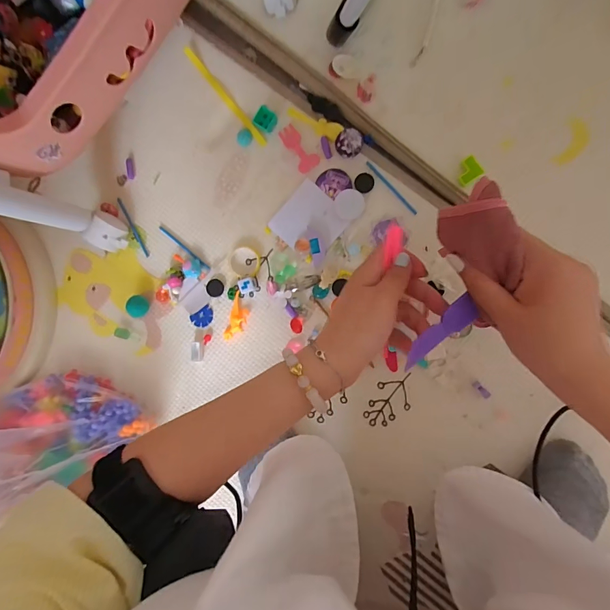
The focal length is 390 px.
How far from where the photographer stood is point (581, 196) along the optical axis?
1.307ft

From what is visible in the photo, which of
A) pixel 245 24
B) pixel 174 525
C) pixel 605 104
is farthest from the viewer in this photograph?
pixel 245 24

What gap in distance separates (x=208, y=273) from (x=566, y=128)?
1.356 ft

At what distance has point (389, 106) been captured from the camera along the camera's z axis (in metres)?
0.42

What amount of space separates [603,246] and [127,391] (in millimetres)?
558

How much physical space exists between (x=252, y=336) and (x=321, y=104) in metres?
0.27

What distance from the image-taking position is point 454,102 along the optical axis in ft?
1.36

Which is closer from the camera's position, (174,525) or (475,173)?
(174,525)

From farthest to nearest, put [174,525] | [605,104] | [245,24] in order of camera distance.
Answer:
[245,24], [605,104], [174,525]

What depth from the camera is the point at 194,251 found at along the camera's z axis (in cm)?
45.9

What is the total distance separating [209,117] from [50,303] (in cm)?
30.4

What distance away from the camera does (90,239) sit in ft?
1.46

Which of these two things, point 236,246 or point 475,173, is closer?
point 475,173

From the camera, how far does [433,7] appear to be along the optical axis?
40.5cm

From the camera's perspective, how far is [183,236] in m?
0.46

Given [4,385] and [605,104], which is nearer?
[605,104]

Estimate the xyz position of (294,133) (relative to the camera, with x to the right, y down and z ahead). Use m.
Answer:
(-0.012, -0.191, 0.433)

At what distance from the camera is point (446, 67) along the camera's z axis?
0.41 m

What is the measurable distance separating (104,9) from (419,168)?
0.31 meters

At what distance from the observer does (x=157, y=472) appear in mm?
242

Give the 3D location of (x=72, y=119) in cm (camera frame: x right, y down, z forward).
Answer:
(-21.8, -17.5, 36.5)

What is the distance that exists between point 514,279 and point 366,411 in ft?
0.79

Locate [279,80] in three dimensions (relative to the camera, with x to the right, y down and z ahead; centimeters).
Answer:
(-2.9, -25.4, 44.2)
